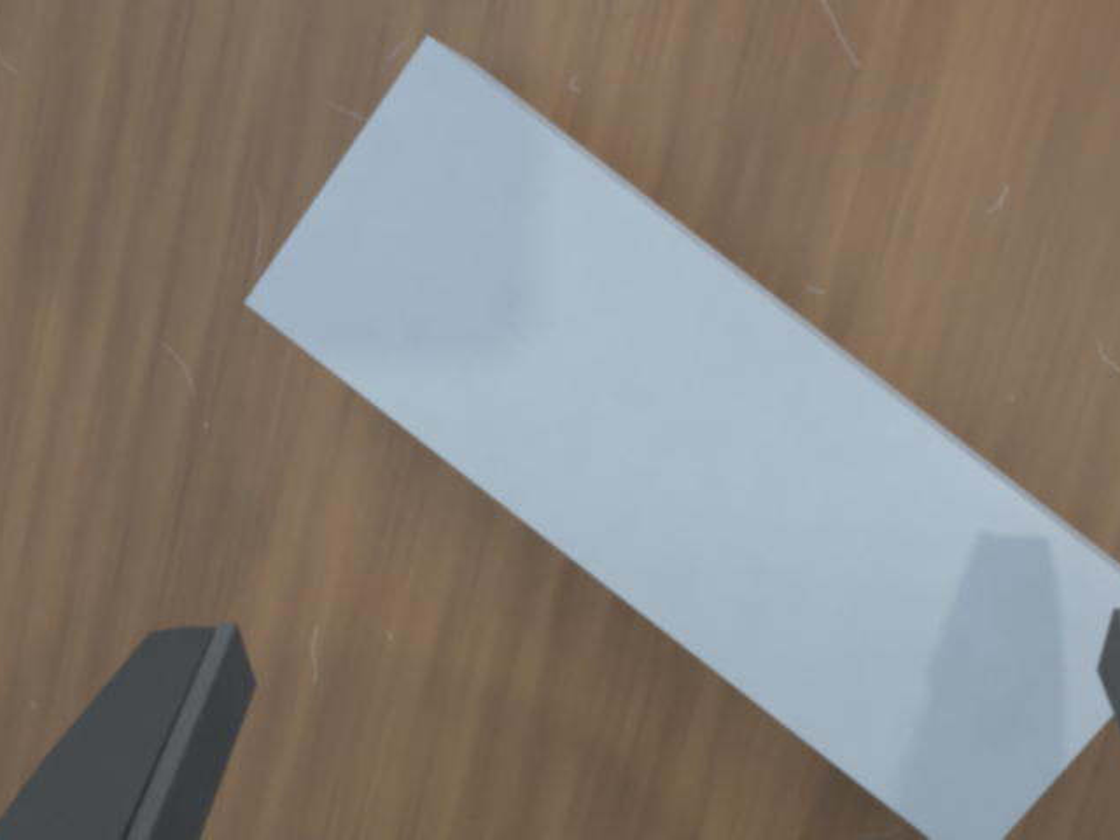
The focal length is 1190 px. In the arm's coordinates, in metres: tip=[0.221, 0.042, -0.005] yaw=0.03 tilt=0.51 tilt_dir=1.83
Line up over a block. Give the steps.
Block: at (704, 450)
Spot straight below the gripper: (712, 565)
Error right in the image ≈ -0.002 m
Error up in the image ≈ 0.014 m
Image right, in the arm's axes = (cos(yaw), sin(yaw)) = (cos(0.03), sin(0.03)) = (1.000, 0.030)
Image up, in the arm's axes = (-sin(yaw), cos(yaw)) = (-0.030, 1.000)
Move = error right × image right + error up × image up = -0.002 × (1.000, 0.030) + 0.014 × (-0.030, 1.000) = (-0.002, 0.014) m
Goal = tip + move = (0.221, 0.042) + (-0.002, 0.014) = (0.219, 0.056) m
Distance to move = √((-0.002)² + 0.014²) = 0.014 m
Already lined up (within 0.02 m)? 0.014 < 0.02, so yes
